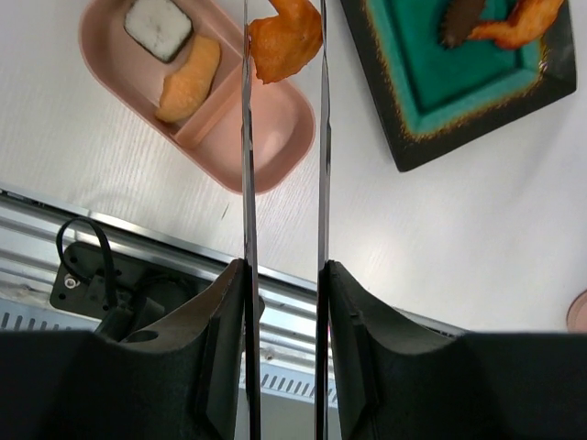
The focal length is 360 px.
(1) Given the spot at 291,298 and the lunch box at pixel 279,132, return the one closer to the camera.
Solution: The lunch box at pixel 279,132.
(2) How far away from the viewer does the spot at 50,178 sit?
Solution: 31 centimeters.
(3) Is the spot at 197,231 nearer to the camera than the spot at 107,377, or the other way round?
Solution: The spot at 107,377.
(4) What's the spatial distance between the spot at 197,231 and the lunch box at pixel 279,132?
Solution: 13 centimeters.
